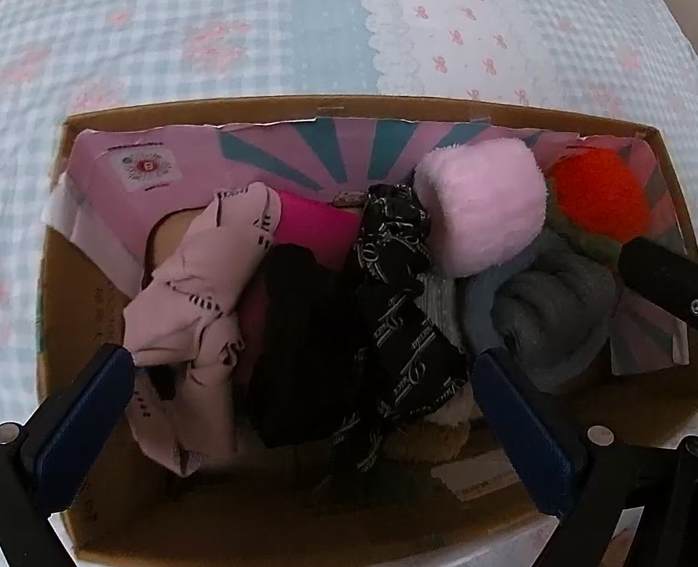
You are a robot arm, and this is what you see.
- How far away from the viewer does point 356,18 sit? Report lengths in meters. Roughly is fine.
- It's roughly 0.25 m from the lens.
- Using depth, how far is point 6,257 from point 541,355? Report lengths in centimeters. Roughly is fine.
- My estimate is 30 cm.
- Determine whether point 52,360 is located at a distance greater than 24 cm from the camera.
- no
